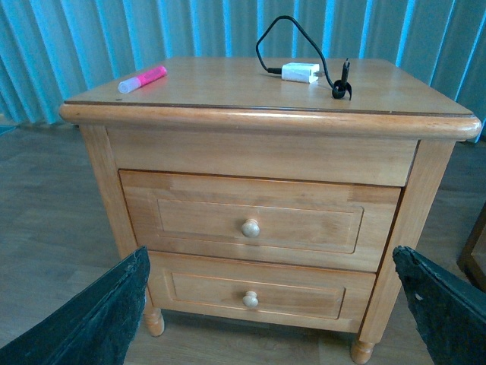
how far is the drawer at (190, 220) off the gripper centerline, left or right? A rough figure will do.
=> Left by 9 cm
How far must I push the gripper forward so the fingertips line up with the drawer at (190, 220)? A rough figure will do.
=> 28 cm
